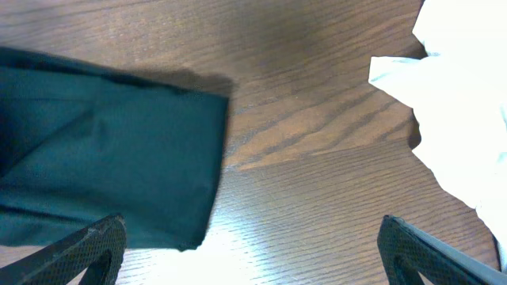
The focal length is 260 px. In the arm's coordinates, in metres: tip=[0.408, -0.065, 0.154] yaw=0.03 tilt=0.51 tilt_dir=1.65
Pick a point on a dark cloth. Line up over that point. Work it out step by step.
Dark cloth: pixel (112, 135)
Where the gripper would land: (256, 189)
Offset right in the image: about -0.144 m
Offset up in the image: about 0.052 m
Image right, in the arm's axes = (cos(yaw), sin(yaw)) = (cos(0.03), sin(0.03)) = (1.000, 0.030)
Image up, in the arm's axes = (-sin(yaw), cos(yaw)) = (-0.030, 1.000)
Move = offset right * image right + offset up * image up = -0.144 * (1.000, 0.030) + 0.052 * (-0.030, 1.000) = (-0.146, 0.048) m
New position = tip + move = (0.408, -0.065) + (-0.146, 0.048) = (0.262, -0.017) m
Length of the move = sqrt((-0.146)^2 + 0.048^2) = 0.154 m
Lined up already (within 0.02 m)? 0.154 >= 0.02, so no
